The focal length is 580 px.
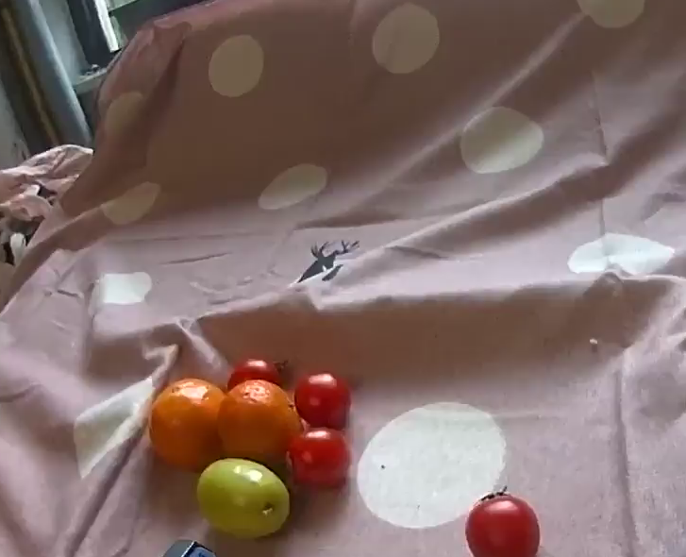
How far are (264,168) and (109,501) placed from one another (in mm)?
383

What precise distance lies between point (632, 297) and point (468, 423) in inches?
3.97

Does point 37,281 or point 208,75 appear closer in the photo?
point 37,281

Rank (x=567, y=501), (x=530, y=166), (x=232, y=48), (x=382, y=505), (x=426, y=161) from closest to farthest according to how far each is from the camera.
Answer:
(x=567, y=501), (x=382, y=505), (x=530, y=166), (x=426, y=161), (x=232, y=48)

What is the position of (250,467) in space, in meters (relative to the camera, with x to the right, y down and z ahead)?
(-0.041, 0.077, 0.235)

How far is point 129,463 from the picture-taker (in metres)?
0.272

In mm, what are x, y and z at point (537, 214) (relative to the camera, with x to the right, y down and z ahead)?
(129, -45, 376)

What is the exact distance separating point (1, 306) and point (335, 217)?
39.9 centimetres

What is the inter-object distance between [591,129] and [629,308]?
8.68 inches

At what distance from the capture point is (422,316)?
29.4cm

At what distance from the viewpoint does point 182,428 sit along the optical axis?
0.268m

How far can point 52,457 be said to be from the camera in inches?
12.42

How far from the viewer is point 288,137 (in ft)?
1.876

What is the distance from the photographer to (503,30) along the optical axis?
0.490 m

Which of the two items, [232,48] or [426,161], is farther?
[232,48]

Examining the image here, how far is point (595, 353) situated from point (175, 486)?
0.721ft

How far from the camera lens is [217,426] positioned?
26.1 cm

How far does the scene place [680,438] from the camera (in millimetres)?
184

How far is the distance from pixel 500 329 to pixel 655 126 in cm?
25.8

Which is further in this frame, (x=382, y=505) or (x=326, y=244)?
(x=326, y=244)

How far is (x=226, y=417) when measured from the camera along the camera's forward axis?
25.8 cm

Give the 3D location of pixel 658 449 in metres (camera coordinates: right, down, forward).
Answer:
(0.117, 0.063, 0.188)

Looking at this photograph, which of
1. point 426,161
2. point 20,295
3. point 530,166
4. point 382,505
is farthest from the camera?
point 20,295
